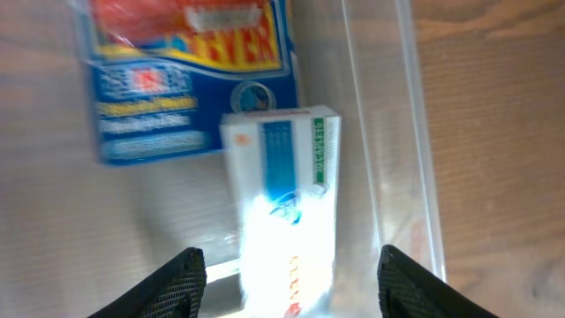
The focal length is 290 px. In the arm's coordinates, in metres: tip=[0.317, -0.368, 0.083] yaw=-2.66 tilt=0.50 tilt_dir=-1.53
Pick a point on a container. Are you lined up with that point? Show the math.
Container: pixel (99, 221)
Spot straight below the gripper: (263, 231)
Gap right in the picture ≈ -0.089 m
Gap up in the picture ≈ -0.003 m
Picture right, in the arm's axes = (cos(yaw), sin(yaw)) = (cos(-2.66), sin(-2.66)) = (-0.886, -0.463)
Picture up, in the arm's axes = (-sin(yaw), cos(yaw)) = (0.463, -0.886)
Move = gap right × picture right + gap up × picture up = -0.089 × (-0.886, -0.463) + (-0.003) × (0.463, -0.886) = (0.077, 0.044) m
New position = tip + move = (0.317, -0.368) + (0.077, 0.044) = (0.394, -0.324) m
Length of the move = √(0.077² + 0.044²) = 0.089 m
Lined up (within 0.02 m)? 0.089 ≥ 0.02, so no
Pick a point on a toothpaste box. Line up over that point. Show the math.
Toothpaste box: pixel (281, 142)
Spot straight below the gripper: (263, 231)
Gap right in the picture ≈ 0.006 m
Gap up in the picture ≈ 0.041 m
Picture right, in the arm's axes = (cos(yaw), sin(yaw)) = (cos(-2.66), sin(-2.66)) = (-0.886, -0.463)
Picture up, in the arm's axes = (-sin(yaw), cos(yaw)) = (0.463, -0.886)
Move = gap right × picture right + gap up × picture up = 0.006 × (-0.886, -0.463) + 0.041 × (0.463, -0.886) = (0.014, -0.039) m
New position = tip + move = (0.317, -0.368) + (0.014, -0.039) = (0.331, -0.407) m
Length of the move = √(0.014² + (-0.039)²) = 0.041 m
Lined up already (within 0.02 m)? 0.041 ≥ 0.02, so no
